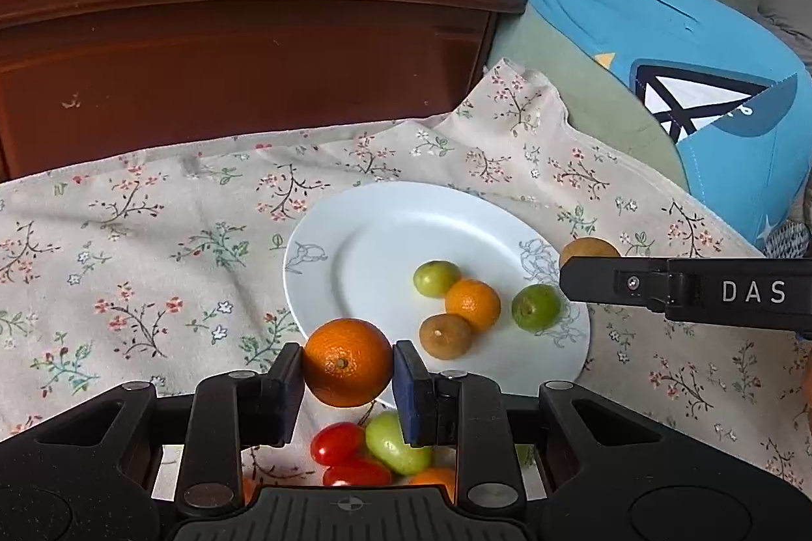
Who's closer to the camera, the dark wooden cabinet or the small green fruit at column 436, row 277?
The small green fruit.

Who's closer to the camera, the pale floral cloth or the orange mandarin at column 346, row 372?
The orange mandarin.

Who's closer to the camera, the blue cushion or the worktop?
The worktop.

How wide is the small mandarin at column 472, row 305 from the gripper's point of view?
Roughly 3.3 centimeters.

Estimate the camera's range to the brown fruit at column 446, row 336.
Roughly 25.3 centimeters.

